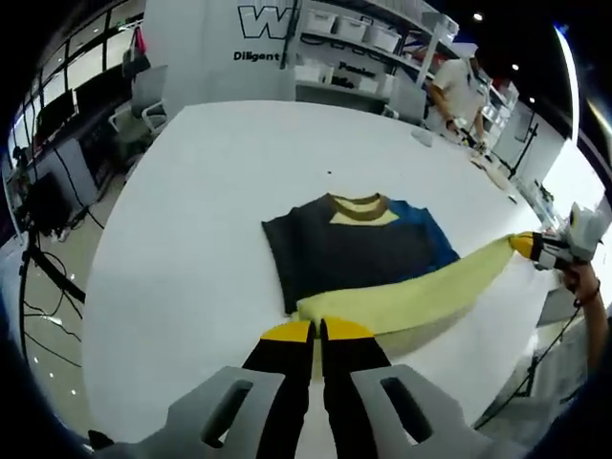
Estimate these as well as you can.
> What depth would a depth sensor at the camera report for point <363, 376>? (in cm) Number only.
5.6
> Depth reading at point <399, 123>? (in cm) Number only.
93.5
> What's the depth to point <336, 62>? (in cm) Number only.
187.2
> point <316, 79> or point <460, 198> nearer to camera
point <460, 198>
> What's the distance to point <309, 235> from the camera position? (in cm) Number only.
30.9
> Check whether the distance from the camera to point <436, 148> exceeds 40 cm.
yes
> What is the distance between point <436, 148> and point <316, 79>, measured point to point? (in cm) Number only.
139.8
